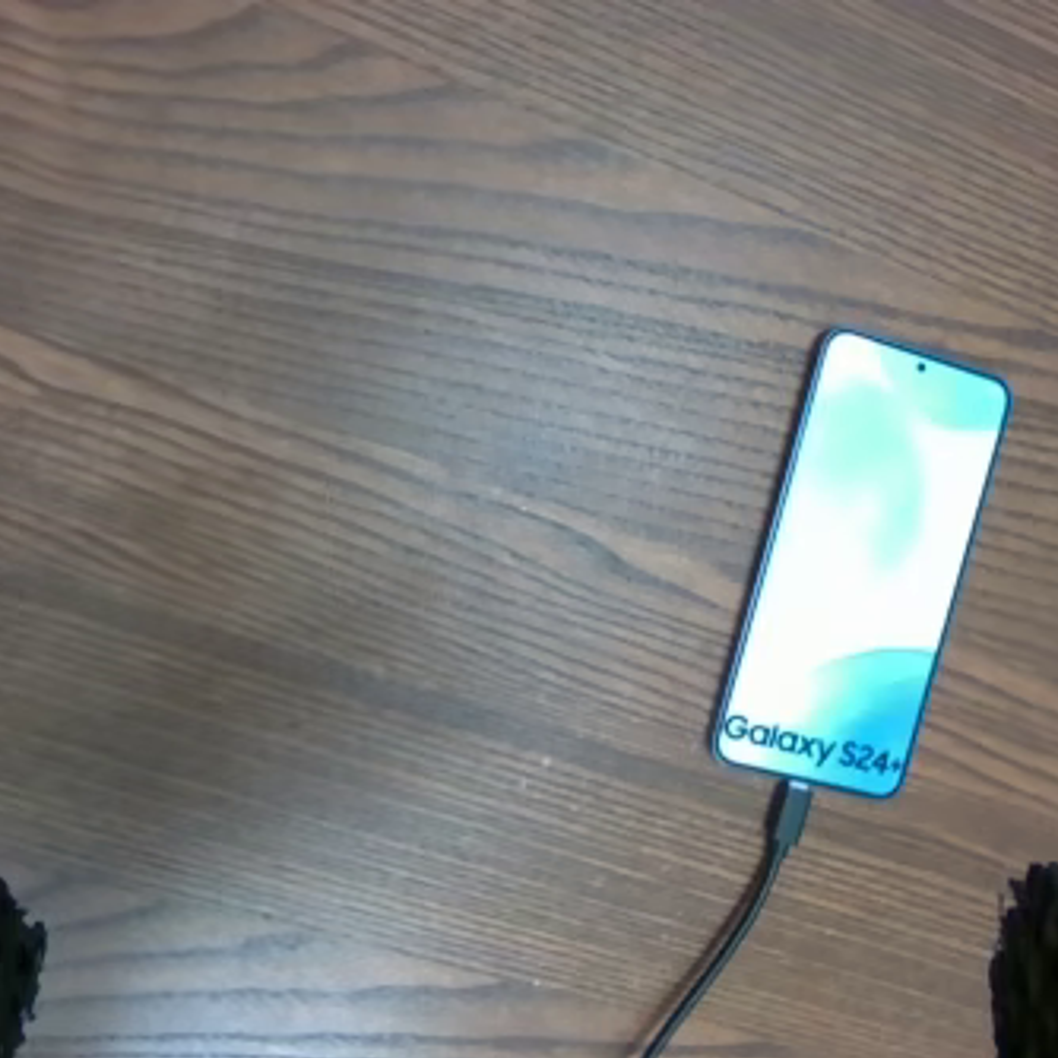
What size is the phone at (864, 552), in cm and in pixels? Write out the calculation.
Actual size ≈ 15.4 cm
Endpoints: (800, 776), (921, 356)
Size in the image = √((921 - 800)² + (776 - 356)²) = 437 px
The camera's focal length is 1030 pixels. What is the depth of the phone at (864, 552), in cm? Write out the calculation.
Distance from the camera = focal length × actual size / size in the image = 1030 × 15.4 / 437 = 36.3 cm
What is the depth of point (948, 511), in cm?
36.7
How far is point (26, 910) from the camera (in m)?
0.33
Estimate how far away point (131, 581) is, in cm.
32.7
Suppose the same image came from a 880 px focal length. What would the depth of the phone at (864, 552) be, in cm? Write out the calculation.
Distance from the camera = focal length × actual size / size in the image = 880 × 15.4 / 437 = 31.0 cm
